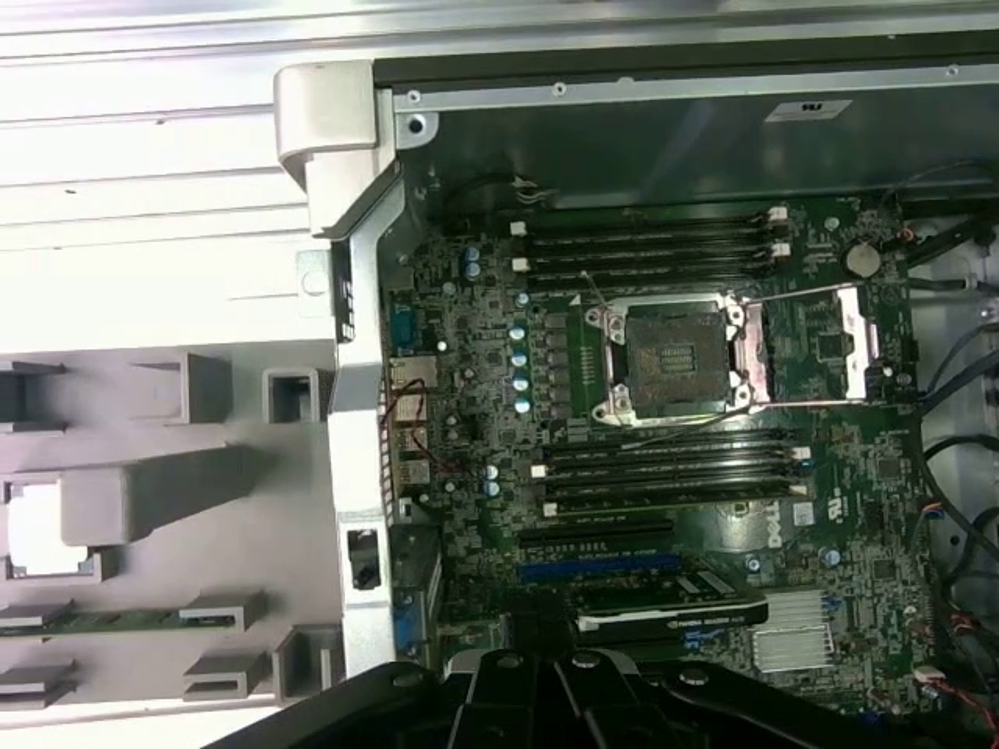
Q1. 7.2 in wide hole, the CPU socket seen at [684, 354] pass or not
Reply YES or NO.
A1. YES

